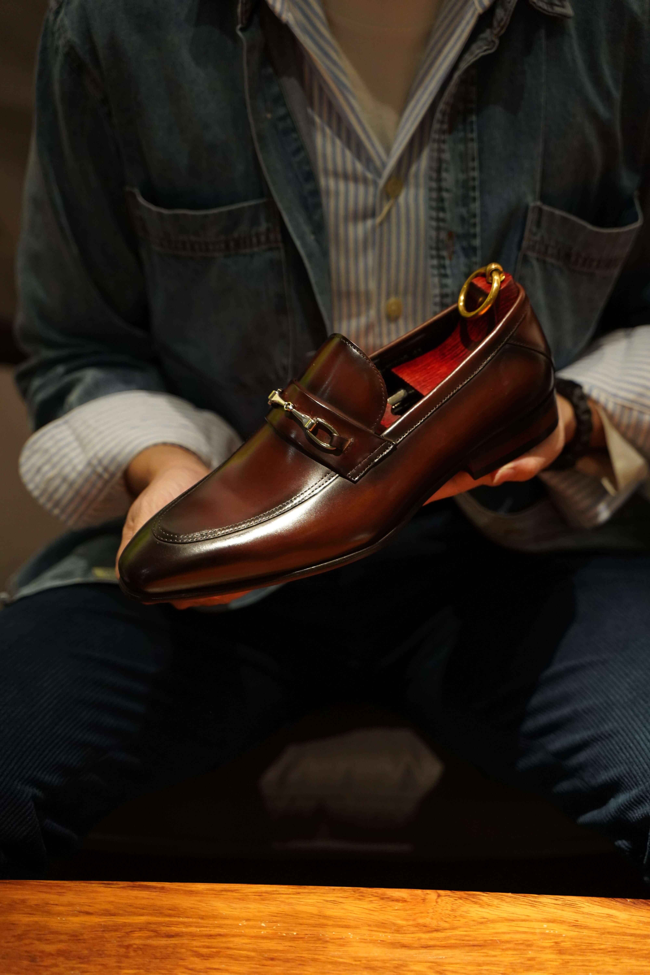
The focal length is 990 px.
The longest measurement of the denim jacket pocket at pixel (x=217, y=303) is around 0.164 m.
For the leather upper, the width is 0.102 m.
The estimated length of the shirt cuff at pixel (x=108, y=450) is 0.145 m.
Judging from the image, the leather upper is about 0.279 m long.
The maximum extent of the shoe sole is roughly 0.283 m.
